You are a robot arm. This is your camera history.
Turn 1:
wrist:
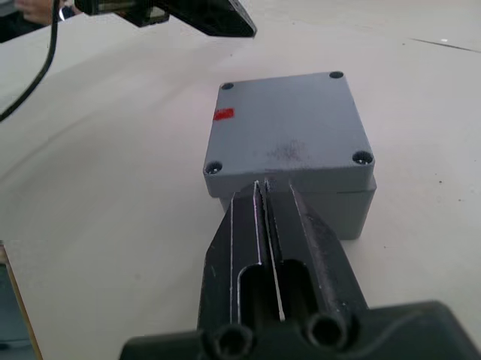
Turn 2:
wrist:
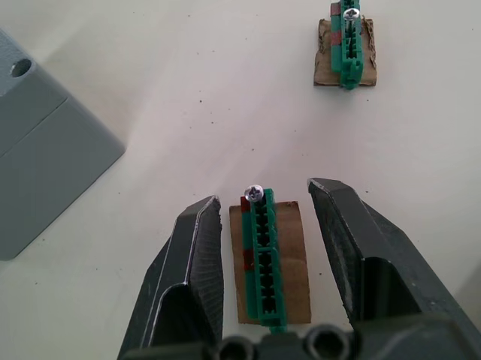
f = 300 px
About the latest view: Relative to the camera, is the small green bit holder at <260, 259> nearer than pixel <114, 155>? Yes.
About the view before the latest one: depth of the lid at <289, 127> 0.130 m.
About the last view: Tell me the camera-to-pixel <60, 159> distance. 0.110 m.
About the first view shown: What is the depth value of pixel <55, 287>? 0.150 m.
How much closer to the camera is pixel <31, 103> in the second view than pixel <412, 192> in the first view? 0.068 m.
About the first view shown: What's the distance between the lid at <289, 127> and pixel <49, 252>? 0.148 m.
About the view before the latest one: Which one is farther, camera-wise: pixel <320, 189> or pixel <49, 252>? Pixel <49, 252>.
